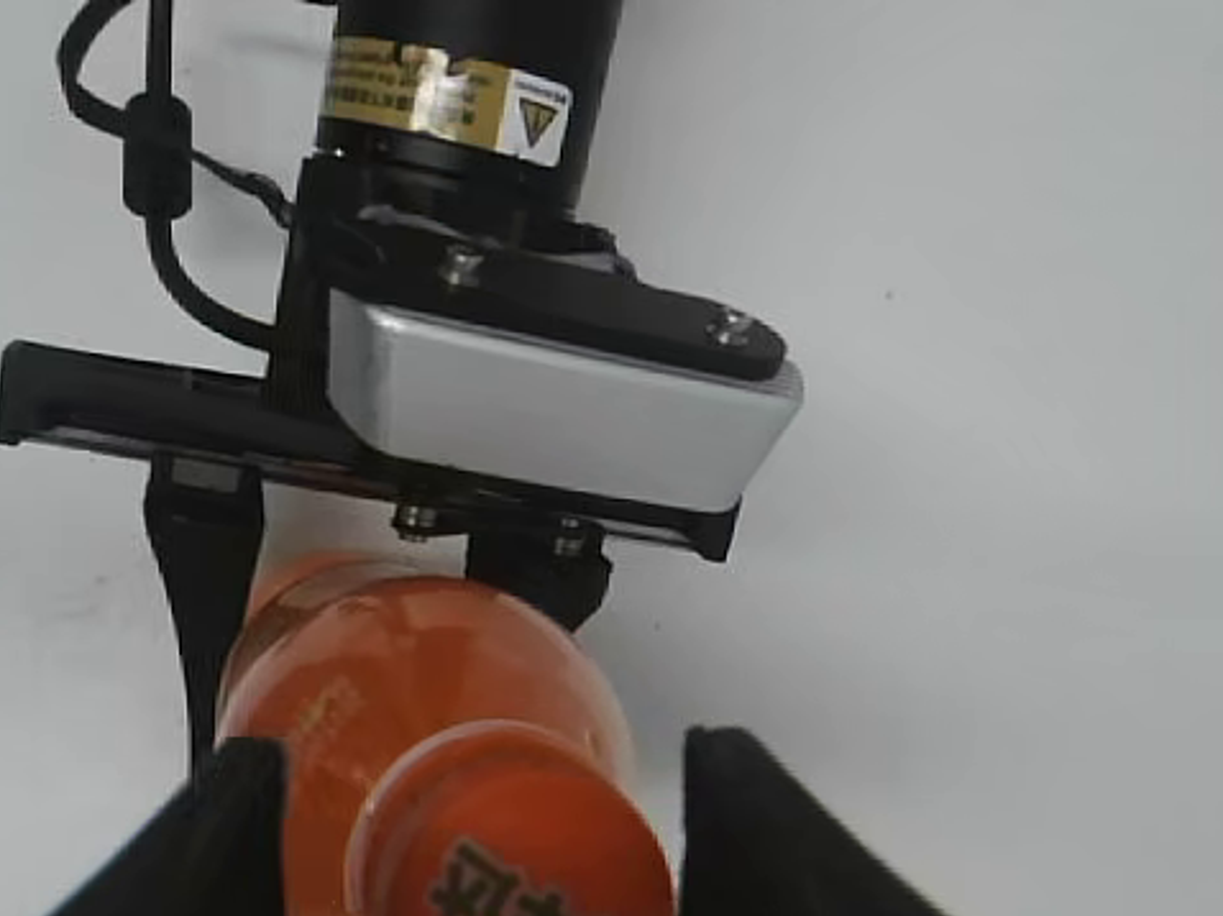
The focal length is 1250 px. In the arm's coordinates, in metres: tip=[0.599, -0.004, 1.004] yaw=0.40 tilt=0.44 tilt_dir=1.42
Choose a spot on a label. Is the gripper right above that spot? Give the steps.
Label: pixel (479, 103)
Spot straight below the gripper: (258, 604)
Gap right in the image ≈ 0.043 m
Gap up in the image ≈ 0.123 m
Image right, in the arm's axes = (cos(yaw), sin(yaw)) = (cos(0.40), sin(0.40)) = (0.921, 0.389)
Image up, in the arm's axes = (-sin(yaw), cos(yaw)) = (-0.389, 0.921)
Move = gap right * image right + gap up * image up = 0.043 * (0.921, 0.389) + 0.123 * (-0.389, 0.921) = (-0.008, 0.130) m
New position = tip + move = (0.599, -0.004) + (-0.008, 0.130) = (0.591, 0.126) m
Distance to move = sqrt((-0.008)^2 + 0.130^2) = 0.130 m
Lined up (within 0.02 m)? 0.130 >= 0.02, so no
